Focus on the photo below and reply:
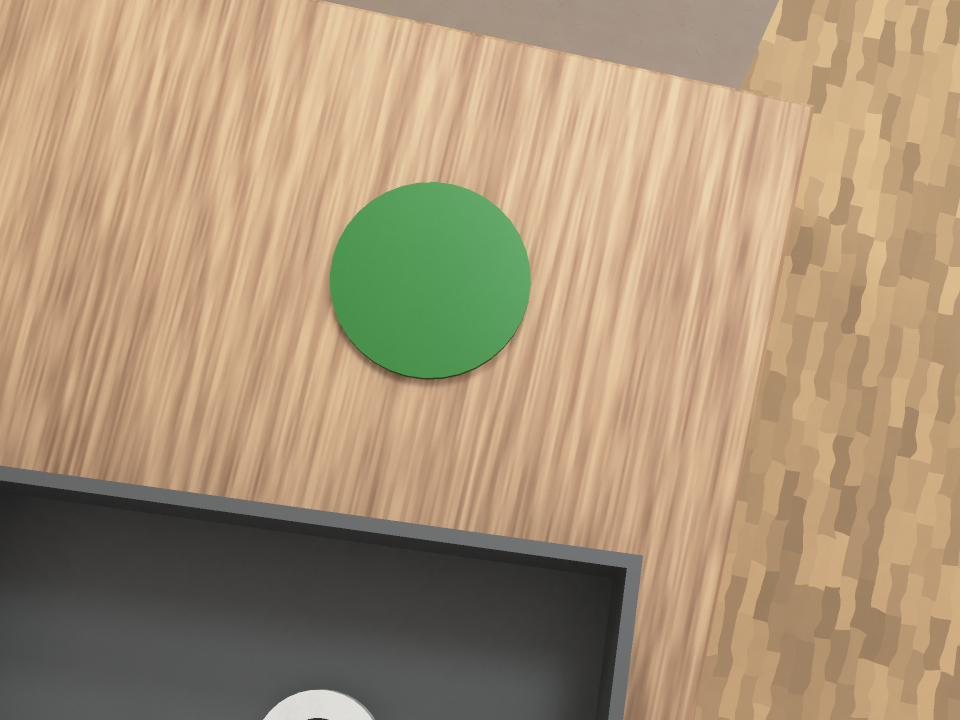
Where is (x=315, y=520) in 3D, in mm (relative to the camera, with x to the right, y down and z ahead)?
(-67, 65, 699)

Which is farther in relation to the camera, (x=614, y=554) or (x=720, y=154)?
(x=720, y=154)

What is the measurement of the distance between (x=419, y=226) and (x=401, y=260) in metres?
0.018

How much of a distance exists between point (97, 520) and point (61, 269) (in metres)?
0.118

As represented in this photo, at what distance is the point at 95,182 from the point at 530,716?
0.316 metres

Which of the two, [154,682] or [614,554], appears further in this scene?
[154,682]

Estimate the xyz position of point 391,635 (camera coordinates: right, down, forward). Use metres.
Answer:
(-0.039, 0.122, 0.762)

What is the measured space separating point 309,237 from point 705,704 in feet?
2.728

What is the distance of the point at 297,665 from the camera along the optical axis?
760 millimetres

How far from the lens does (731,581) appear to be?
59.71 inches

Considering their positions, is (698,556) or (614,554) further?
(698,556)

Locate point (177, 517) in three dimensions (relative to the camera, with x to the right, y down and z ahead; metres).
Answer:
(-0.135, 0.070, 0.771)

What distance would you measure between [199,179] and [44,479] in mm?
173

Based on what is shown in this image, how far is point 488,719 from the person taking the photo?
29.75 inches

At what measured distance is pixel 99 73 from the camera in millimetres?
812

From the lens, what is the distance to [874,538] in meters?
1.524

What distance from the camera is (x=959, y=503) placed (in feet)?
5.018

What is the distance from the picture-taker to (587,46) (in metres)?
1.402

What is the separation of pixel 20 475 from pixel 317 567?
0.140 m

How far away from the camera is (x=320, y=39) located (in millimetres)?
815

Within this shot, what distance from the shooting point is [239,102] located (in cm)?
81.0
